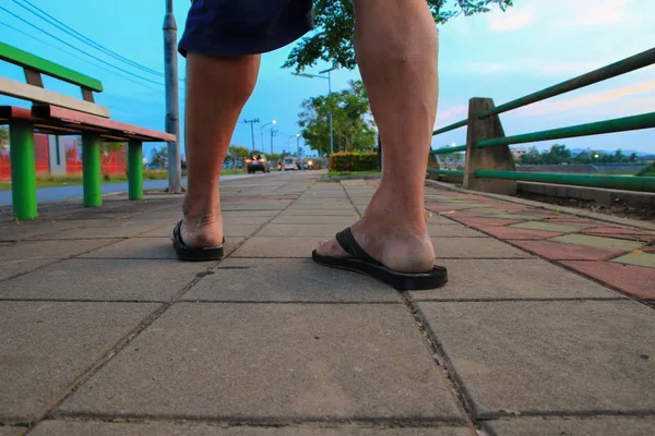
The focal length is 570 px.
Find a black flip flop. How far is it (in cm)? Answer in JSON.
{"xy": [380, 269], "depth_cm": 79.1}
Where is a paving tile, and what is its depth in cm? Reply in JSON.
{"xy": [272, 365], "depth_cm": 54.1}
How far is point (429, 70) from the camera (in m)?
0.775
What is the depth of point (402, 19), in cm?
76.3
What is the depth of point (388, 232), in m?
0.803
